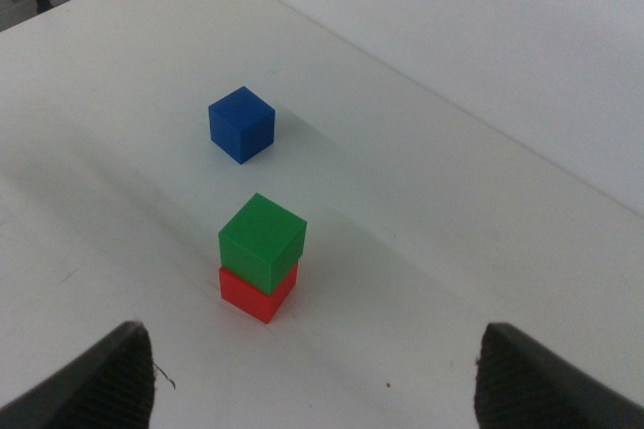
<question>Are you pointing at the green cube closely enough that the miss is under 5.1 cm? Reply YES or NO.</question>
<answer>NO</answer>
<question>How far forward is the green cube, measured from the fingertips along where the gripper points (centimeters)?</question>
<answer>27.8</answer>
